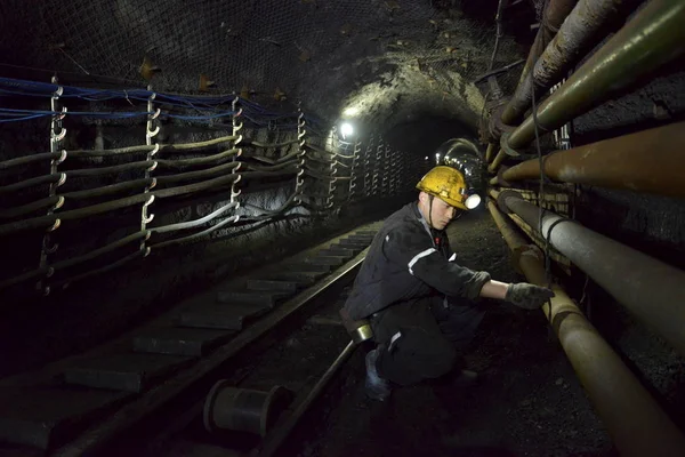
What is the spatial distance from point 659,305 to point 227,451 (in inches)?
102

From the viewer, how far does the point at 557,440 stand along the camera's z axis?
8.83 feet

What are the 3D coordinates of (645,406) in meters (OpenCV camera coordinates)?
(1.03, 0.61, 1.47)

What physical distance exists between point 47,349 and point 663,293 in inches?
169

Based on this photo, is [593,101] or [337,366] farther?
[337,366]

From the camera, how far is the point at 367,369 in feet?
12.2

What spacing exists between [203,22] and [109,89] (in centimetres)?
140

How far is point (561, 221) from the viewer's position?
2705 mm

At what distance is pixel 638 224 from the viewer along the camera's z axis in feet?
9.46

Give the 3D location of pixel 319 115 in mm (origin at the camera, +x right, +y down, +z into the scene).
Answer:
(-478, -2297, 8805)

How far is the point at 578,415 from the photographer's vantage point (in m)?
2.80

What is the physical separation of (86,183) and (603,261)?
4201 millimetres

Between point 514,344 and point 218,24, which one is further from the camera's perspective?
point 218,24

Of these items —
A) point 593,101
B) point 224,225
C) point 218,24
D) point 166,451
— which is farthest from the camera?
point 224,225

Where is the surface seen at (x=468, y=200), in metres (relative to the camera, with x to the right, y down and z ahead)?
(0.97, -0.21, 3.30)

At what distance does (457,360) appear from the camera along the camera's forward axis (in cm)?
349

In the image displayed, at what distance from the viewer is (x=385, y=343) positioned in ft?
11.3

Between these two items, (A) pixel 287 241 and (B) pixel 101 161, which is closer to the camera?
(B) pixel 101 161

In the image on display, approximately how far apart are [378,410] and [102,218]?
3142mm

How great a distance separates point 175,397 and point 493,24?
5.79 m

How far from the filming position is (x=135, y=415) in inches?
114

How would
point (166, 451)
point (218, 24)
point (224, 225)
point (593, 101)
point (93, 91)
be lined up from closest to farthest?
point (593, 101), point (166, 451), point (93, 91), point (218, 24), point (224, 225)

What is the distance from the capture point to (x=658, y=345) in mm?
2533
